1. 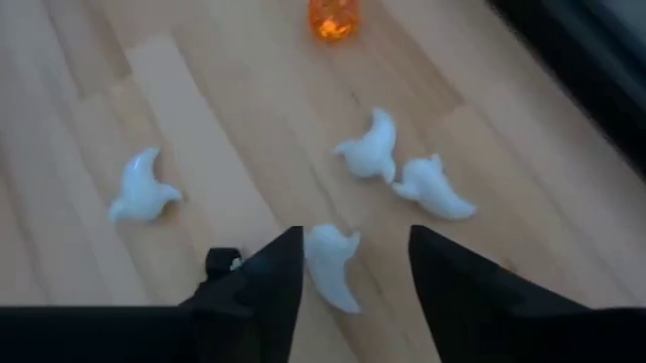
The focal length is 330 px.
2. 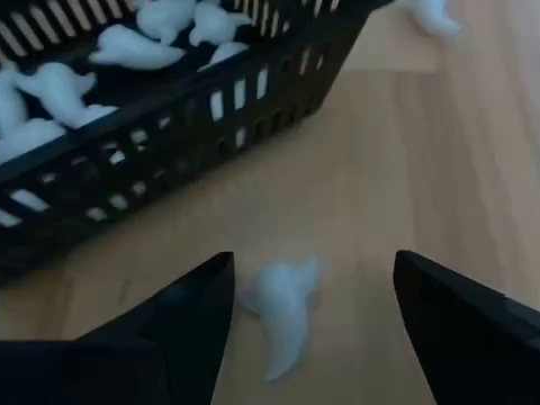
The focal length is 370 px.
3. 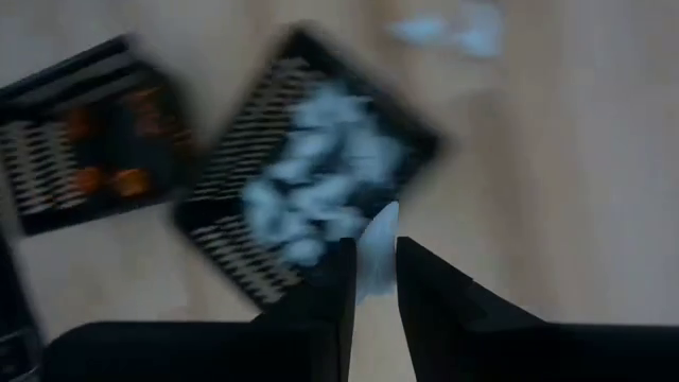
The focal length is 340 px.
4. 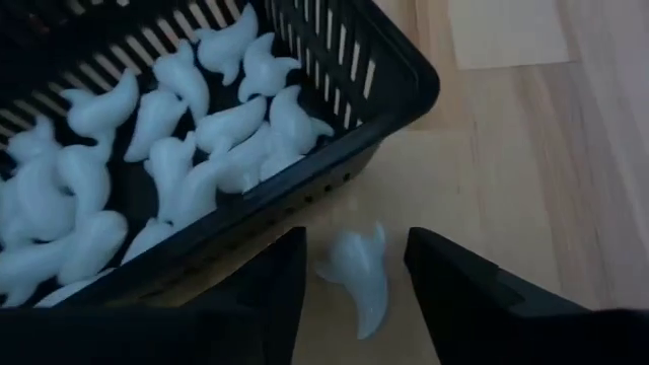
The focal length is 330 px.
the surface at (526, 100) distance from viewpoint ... 11.5 centimeters.
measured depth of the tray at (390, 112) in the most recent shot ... 6.9 centimeters.
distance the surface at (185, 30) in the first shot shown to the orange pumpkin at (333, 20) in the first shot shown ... 7.6 centimeters.
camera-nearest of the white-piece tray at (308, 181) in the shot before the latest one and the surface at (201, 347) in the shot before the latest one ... The surface at (201, 347) in the shot before the latest one.
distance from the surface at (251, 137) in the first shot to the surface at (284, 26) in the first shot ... 6.1 centimeters.
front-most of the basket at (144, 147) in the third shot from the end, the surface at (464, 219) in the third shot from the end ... The basket at (144, 147) in the third shot from the end.
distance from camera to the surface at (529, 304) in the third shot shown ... 22.6 centimeters.
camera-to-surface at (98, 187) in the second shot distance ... 10.3 centimeters.
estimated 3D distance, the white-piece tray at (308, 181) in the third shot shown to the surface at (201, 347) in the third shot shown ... 21.5 centimeters.
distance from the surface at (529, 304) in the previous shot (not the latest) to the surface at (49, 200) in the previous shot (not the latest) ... 38.8 centimeters.
